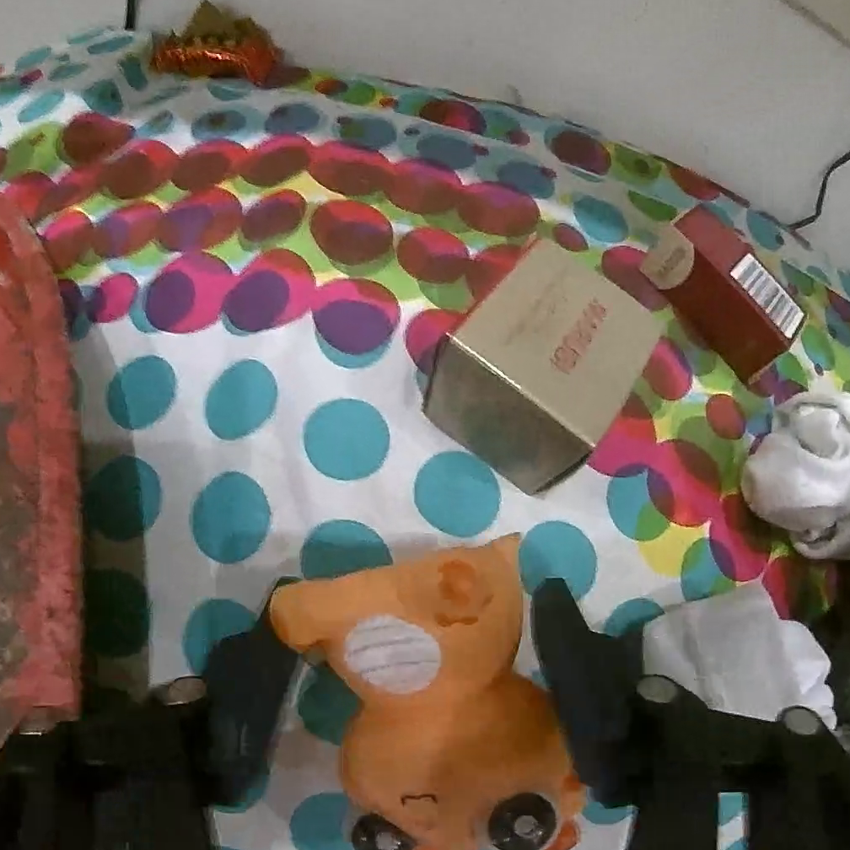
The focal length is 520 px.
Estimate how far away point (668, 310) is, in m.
0.178
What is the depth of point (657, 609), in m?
0.142
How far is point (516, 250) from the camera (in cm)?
17.7
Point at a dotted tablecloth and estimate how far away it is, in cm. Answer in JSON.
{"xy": [256, 424], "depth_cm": 14.4}
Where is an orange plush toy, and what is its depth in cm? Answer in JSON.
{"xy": [448, 693], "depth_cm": 8.9}
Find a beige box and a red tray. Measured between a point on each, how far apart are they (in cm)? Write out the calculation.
Beige box: at (551, 356), depth: about 11.3 cm
Red tray: at (45, 408), depth: about 9.9 cm
Difference across the image: about 11.9 cm
Depth difference = 11.3 - 9.9 = 1.4 cm
Straight-line distance = sqrt(difference across the image^2 + depth difference^2) = sqrt(11.9^2 + 1.4^2) = 12.0 cm
